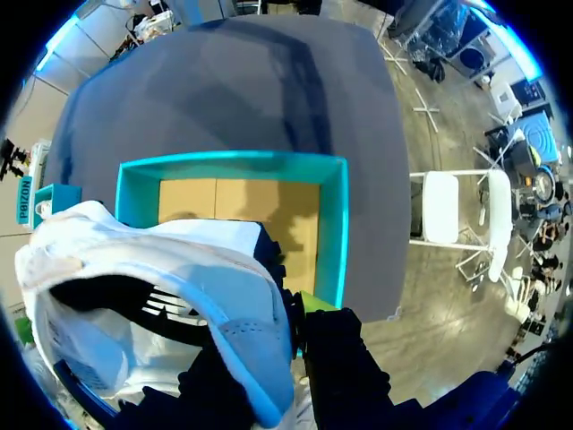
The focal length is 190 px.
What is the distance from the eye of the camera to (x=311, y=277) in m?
0.378

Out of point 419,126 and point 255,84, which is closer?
point 255,84

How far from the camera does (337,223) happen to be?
26.6cm

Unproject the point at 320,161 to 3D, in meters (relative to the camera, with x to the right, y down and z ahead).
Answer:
(0.047, -0.077, 0.244)

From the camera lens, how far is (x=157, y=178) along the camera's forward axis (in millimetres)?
347

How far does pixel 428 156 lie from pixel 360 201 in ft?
4.754

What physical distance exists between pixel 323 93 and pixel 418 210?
127.0cm

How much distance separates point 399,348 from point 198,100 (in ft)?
7.156

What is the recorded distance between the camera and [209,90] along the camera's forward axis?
368 millimetres

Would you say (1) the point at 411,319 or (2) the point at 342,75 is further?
(1) the point at 411,319

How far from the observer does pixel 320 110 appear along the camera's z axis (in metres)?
0.381

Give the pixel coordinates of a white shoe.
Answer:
[171, 287]

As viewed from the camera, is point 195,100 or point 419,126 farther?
point 419,126

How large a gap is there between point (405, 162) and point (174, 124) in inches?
22.99

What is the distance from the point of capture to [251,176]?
1.145 ft

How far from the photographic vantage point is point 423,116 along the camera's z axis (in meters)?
1.220

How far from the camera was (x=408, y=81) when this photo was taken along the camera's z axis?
3.999 feet

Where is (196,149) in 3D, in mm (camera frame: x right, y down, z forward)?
(-198, -157, 370)
